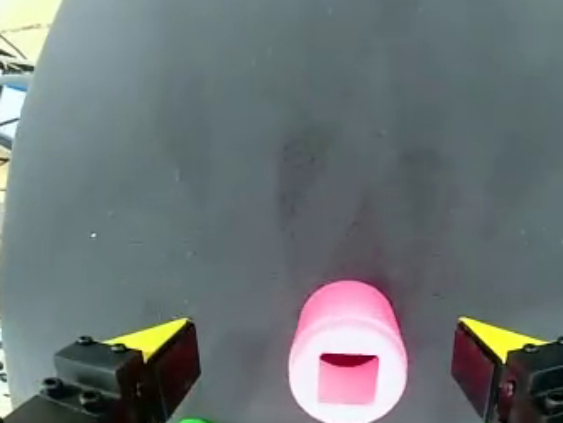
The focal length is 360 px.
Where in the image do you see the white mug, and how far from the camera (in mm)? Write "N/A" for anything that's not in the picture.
N/A
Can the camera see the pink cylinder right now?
Yes.
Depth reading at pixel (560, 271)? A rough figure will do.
About 120 mm.
